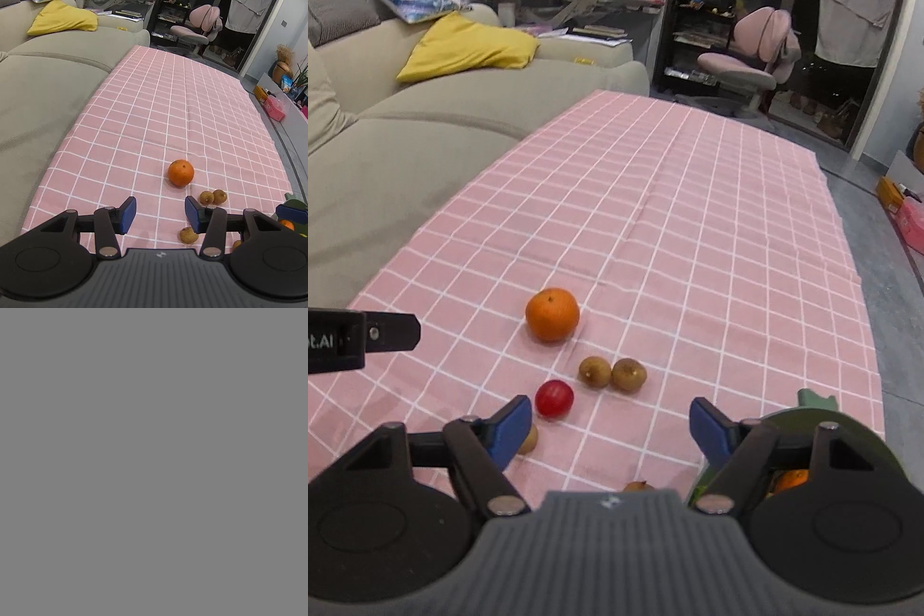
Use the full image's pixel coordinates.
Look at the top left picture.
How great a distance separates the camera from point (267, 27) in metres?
1.808

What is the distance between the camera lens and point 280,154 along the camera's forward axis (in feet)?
4.188

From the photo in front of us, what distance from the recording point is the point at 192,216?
0.375 ft

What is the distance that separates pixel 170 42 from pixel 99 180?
2.608 meters

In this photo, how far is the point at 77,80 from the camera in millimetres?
472

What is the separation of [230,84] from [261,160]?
19.43 inches

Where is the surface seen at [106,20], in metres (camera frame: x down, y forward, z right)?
(-1.024, 1.034, -0.376)

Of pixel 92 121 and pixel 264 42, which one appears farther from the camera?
pixel 264 42

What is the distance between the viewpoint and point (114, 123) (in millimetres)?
371

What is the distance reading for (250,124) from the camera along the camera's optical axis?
550 millimetres

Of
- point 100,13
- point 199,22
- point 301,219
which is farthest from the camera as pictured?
point 199,22

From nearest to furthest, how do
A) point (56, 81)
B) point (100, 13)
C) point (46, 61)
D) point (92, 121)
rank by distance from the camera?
point (92, 121) < point (56, 81) < point (46, 61) < point (100, 13)

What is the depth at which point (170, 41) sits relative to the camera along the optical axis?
7.306 feet

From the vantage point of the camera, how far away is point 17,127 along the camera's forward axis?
0.297m

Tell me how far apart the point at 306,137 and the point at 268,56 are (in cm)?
170.1

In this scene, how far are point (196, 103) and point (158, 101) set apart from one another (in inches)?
4.92

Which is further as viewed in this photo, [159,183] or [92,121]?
[92,121]

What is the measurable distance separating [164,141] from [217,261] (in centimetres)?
32.5

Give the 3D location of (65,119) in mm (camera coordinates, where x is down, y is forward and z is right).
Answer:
(-81, 363, -202)

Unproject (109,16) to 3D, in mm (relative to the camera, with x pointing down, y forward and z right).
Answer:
(-1079, 1040, -357)

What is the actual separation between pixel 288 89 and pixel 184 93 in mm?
2138

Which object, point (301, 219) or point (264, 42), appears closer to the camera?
point (301, 219)

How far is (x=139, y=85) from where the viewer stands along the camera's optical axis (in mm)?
509
